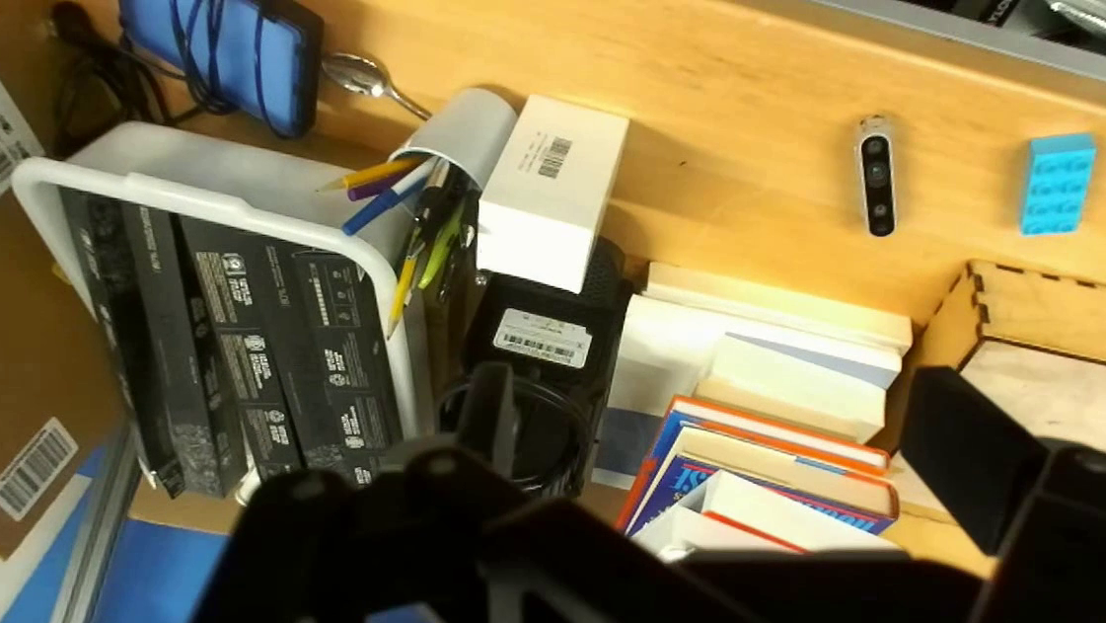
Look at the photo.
How far is the light-blue studded plastic Lego brick from me, looking through this camera? (Unit: cm) Leave out the unit.
46.0
The light-blue studded plastic Lego brick: how long? (Unit: cm) Leave out the unit.
6.7
